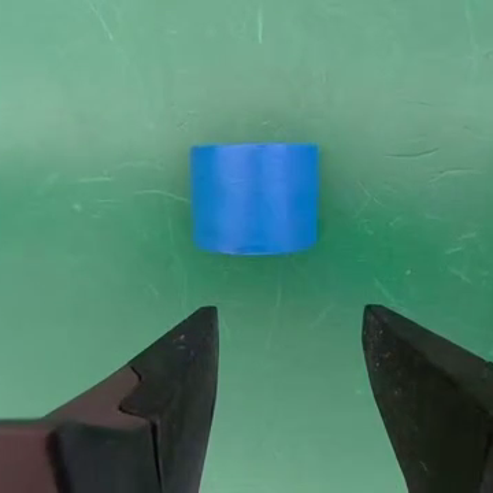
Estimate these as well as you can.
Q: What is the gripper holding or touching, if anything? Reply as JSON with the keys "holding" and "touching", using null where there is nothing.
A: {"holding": null, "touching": null}
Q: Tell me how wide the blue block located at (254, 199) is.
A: 1.3 inches or so.
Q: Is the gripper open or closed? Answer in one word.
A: Open
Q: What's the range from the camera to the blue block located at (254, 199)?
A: It's about 4.3 inches away.
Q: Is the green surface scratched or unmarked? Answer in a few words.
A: Scratched, with light marks
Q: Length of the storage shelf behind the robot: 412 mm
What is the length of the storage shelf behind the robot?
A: The storage shelf behind the robot is 412 mm long.
